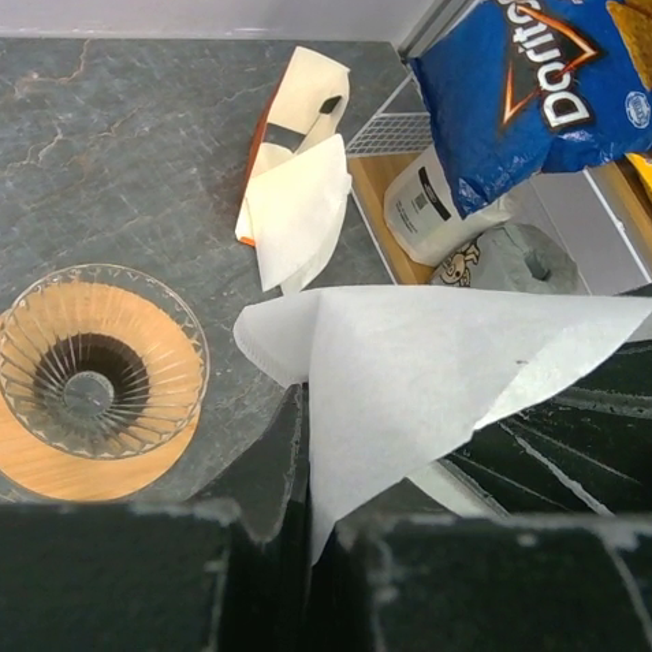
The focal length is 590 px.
From the hand's current position, the coffee filter at column 416, row 365 is to the right.
From the hand's current position, the dripper at column 99, row 362 is to the left.
Measured from the camera, the dripper at column 99, row 362 is 33 centimetres away.
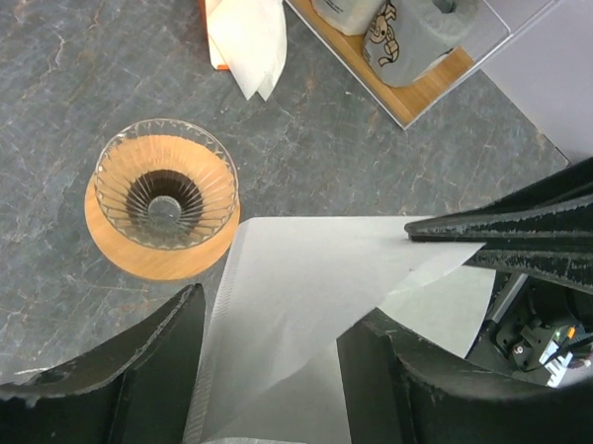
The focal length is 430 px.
From the hand's current position, the coffee filter at column 312, row 286 is to the right.
From the hand's current position, the dripper at column 165, row 197 is to the left.
Measured from the camera, the coffee filter at column 312, row 286 is 14 centimetres away.
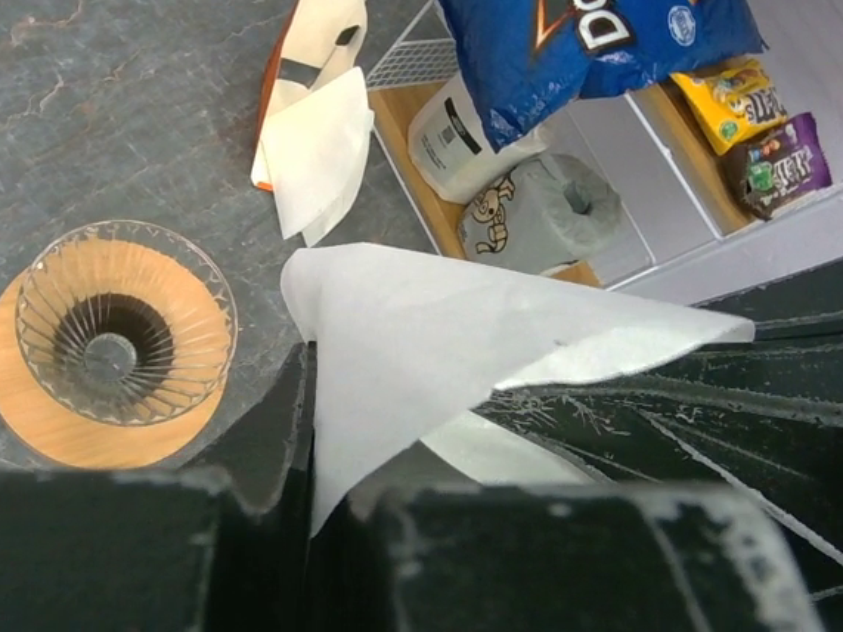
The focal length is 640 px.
From the hand's current position, the dripper at column 120, row 328 is to the left.
From the hand's current position, the filter at column 428, row 335 is to the right.
Measured from the camera, the dripper at column 120, row 328 is 33 centimetres away.
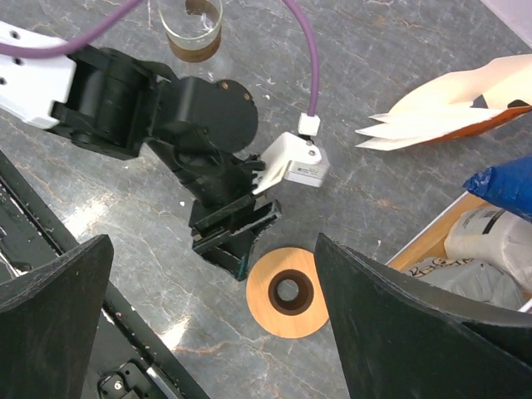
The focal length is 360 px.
From the hand's current position, the blue packet at column 523, row 179 is to the right.
Measured from the camera, the blue packet at column 523, row 179 is 31 centimetres away.
